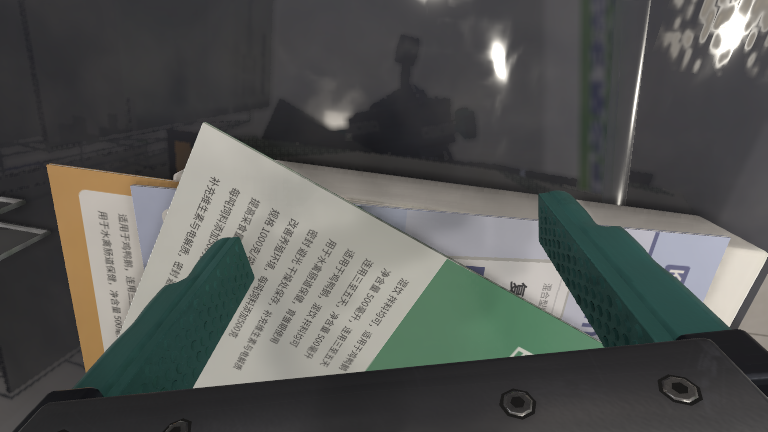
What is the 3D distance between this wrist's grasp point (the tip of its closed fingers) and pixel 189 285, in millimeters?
69

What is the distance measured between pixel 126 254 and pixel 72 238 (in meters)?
0.029

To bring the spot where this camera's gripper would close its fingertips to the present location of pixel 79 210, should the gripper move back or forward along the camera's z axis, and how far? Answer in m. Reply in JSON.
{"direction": "forward", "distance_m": 0.054}

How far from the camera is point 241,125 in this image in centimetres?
24.1

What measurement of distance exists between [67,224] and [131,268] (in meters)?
0.038

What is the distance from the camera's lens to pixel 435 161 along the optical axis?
0.243m

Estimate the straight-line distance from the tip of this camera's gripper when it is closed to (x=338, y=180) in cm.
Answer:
8.0

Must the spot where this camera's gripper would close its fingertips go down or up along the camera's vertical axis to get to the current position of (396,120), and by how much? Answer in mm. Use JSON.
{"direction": "up", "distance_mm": 64}

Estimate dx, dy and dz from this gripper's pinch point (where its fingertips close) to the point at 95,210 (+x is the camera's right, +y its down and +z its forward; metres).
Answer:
(-0.149, -0.011, 0.053)

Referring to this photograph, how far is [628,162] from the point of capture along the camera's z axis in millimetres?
237

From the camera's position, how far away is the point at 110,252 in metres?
0.214

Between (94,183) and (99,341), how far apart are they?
0.328 feet

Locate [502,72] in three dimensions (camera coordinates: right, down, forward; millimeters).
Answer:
(66, -79, 223)

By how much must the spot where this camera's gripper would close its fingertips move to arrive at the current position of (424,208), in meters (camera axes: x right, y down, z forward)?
(0.019, -0.012, 0.047)

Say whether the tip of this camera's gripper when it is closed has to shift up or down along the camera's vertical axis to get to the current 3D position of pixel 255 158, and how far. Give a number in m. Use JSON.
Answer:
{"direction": "up", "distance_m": 0.035}

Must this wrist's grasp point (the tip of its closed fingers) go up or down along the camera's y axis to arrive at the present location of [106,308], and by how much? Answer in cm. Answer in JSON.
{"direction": "down", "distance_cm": 4.4}

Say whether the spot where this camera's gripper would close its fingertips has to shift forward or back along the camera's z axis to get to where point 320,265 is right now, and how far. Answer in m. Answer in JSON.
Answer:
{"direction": "forward", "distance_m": 0.052}

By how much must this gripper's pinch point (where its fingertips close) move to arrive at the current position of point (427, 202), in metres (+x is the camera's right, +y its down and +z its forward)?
(0.021, -0.015, 0.054)

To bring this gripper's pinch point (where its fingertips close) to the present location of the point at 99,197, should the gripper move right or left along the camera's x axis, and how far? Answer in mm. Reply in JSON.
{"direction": "left", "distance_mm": 145}

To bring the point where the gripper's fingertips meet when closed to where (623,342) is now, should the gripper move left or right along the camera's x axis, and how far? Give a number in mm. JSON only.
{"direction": "right", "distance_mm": 51}
